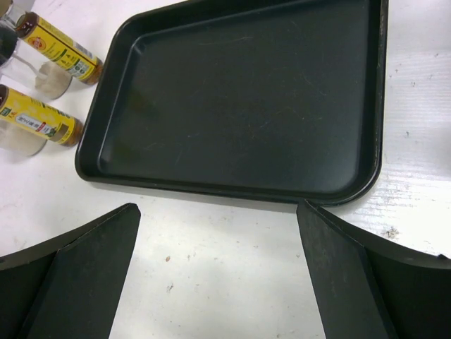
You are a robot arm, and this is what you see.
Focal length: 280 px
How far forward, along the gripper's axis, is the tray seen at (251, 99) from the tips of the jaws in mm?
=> 163
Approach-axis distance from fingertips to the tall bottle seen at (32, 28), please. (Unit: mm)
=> 267
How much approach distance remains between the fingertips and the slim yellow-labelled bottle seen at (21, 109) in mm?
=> 187
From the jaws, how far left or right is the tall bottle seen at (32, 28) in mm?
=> 230 left
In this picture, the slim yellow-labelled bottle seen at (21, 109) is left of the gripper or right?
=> left
